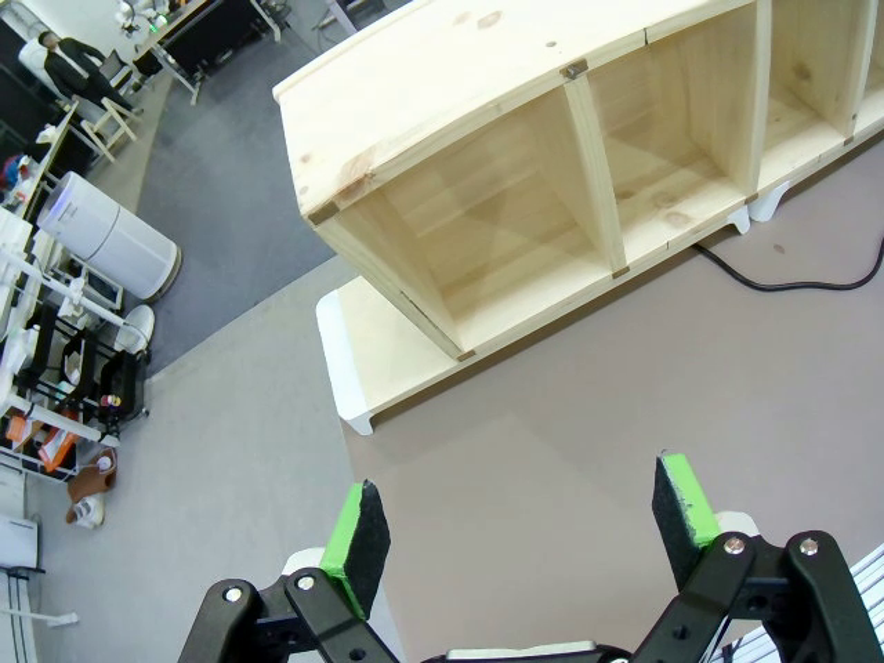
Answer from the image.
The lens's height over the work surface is 0.534 m.
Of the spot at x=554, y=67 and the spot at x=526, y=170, the spot at x=554, y=67 is higher.
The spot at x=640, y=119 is 0.074 m above the work surface.
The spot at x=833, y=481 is 0.000 m above the work surface.
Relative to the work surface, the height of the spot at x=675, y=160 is 0.069 m.
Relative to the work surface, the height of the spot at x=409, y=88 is 0.340 m.
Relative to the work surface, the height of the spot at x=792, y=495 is 0.000 m.
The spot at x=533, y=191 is 0.068 m above the work surface.
